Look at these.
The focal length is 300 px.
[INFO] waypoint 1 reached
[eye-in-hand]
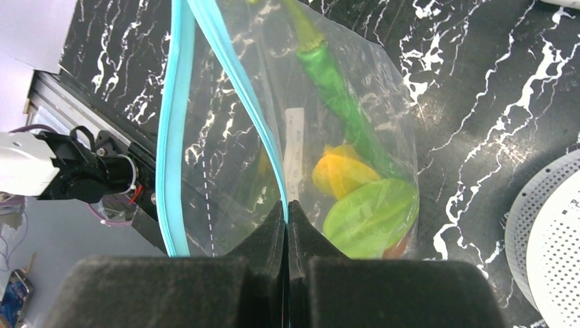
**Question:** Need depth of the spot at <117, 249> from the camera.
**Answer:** Roughly 52.6 cm.

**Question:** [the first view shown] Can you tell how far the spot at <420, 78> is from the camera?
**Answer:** Roughly 32.5 cm.

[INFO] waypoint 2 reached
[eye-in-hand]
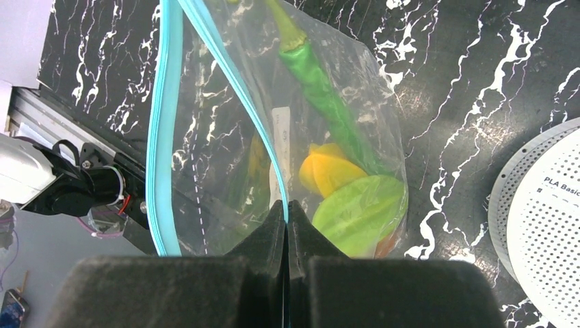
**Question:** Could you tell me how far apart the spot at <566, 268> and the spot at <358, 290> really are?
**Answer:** Roughly 29.7 cm.

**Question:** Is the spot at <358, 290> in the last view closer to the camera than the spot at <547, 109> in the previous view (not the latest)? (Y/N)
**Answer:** Y.

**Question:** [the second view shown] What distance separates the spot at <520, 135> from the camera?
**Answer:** Roughly 28.9 cm.

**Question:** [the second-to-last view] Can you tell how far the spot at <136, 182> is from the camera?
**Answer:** Roughly 48.6 cm.

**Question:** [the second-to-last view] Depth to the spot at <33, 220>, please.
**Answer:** Roughly 62.6 cm.

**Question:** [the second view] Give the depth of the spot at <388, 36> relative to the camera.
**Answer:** Roughly 32.8 cm.

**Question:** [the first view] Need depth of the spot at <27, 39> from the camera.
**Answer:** Roughly 55.1 cm.

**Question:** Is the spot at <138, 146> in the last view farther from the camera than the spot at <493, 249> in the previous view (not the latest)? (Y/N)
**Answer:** Y.

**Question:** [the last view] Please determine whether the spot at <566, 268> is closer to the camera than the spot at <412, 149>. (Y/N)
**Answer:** Y.

